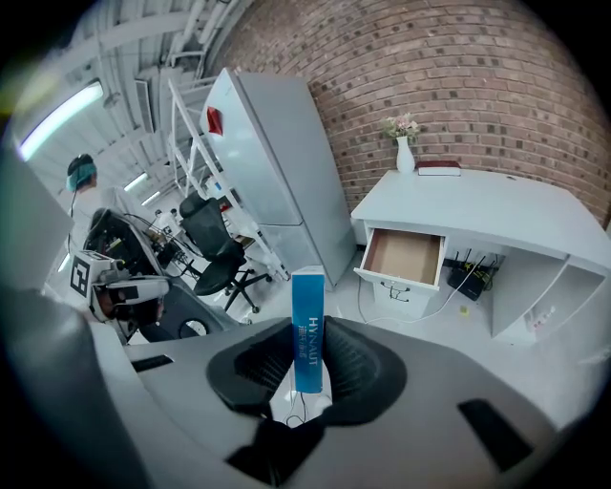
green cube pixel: Green cube not visible
